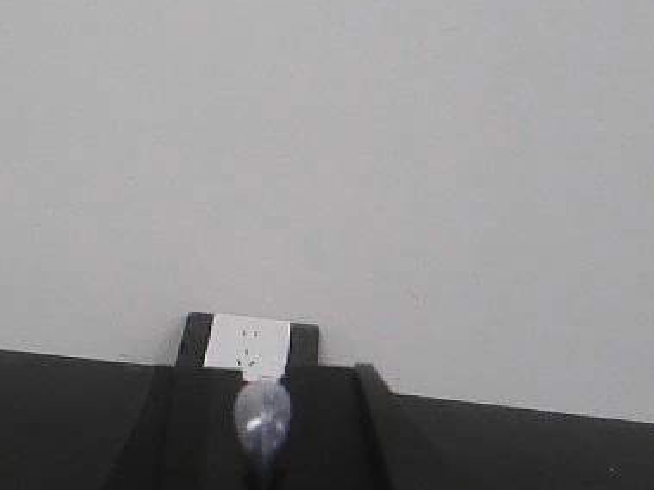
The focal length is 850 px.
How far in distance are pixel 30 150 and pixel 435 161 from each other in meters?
0.435

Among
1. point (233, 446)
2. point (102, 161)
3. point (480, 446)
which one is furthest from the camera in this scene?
point (102, 161)

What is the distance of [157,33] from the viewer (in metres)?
0.873

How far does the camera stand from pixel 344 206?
90.7 cm

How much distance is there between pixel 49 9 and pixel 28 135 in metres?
0.136

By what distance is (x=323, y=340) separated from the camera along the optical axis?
94.1 cm

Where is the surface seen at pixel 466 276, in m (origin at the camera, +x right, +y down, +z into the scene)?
(0.147, 0.033, 0.920)

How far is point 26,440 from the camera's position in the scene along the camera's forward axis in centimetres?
75.2

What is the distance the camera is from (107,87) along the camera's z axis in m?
0.885

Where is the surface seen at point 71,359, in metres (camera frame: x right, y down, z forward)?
(-0.285, 0.129, 0.944)

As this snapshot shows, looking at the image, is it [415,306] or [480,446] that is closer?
[480,446]

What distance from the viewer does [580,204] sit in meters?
0.900

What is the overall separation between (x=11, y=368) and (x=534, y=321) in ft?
1.839

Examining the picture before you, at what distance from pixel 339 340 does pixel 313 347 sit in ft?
0.131

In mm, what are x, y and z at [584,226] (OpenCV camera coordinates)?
(264, -20, 905)

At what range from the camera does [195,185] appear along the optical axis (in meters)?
0.905

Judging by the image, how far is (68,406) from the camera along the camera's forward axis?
82.7cm

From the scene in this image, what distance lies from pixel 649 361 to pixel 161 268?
20.73 inches

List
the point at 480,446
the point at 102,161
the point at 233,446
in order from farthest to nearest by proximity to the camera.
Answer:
1. the point at 102,161
2. the point at 480,446
3. the point at 233,446

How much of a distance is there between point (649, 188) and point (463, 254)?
0.643 ft

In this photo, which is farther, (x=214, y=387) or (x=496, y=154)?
(x=496, y=154)

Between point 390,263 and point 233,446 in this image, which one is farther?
point 390,263

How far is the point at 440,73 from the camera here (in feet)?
2.873
